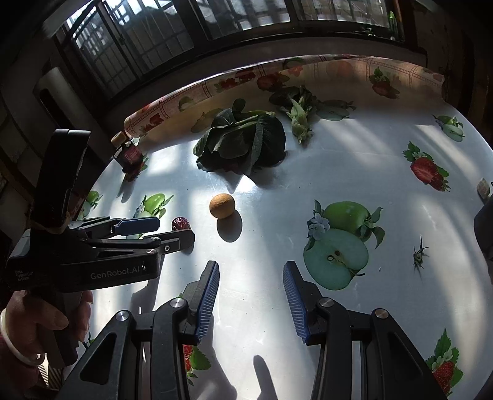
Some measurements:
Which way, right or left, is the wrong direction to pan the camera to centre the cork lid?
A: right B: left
A: right
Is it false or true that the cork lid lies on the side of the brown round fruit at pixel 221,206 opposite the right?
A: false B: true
B: true
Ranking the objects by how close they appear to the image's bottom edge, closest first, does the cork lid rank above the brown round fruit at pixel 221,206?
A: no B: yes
A: no
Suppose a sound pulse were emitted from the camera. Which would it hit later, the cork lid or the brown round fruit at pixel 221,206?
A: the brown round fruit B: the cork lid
B: the cork lid
